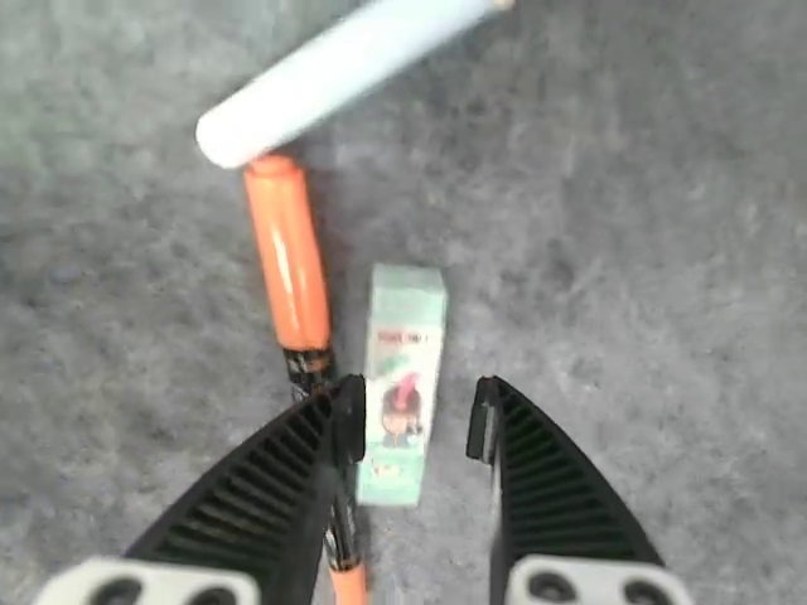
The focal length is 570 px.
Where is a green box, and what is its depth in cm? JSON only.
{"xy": [406, 333], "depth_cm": 12.8}
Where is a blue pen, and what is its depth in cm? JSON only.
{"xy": [341, 68], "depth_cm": 11.3}
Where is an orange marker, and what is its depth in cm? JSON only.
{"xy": [286, 266], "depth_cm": 12.6}
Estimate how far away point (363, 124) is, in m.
0.124
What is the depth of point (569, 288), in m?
0.139
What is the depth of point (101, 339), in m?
0.146
